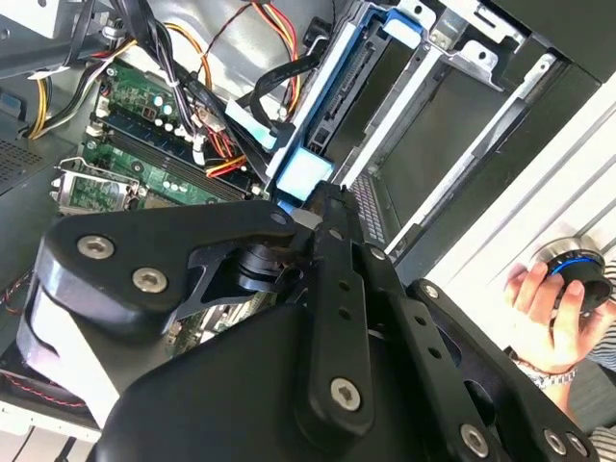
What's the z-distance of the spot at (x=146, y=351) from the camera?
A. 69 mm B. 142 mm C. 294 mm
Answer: A. 69 mm
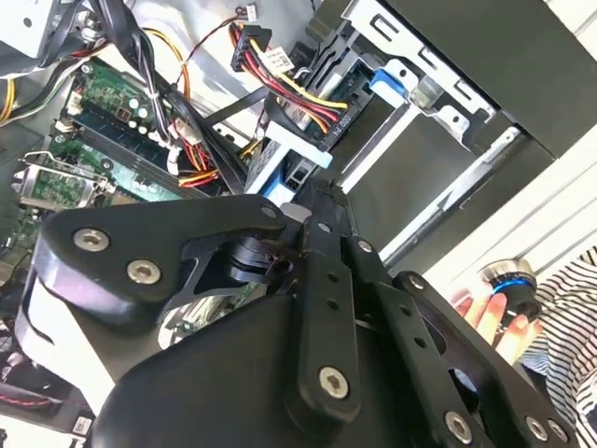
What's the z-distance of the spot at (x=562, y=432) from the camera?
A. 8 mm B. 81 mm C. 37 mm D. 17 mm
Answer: B. 81 mm
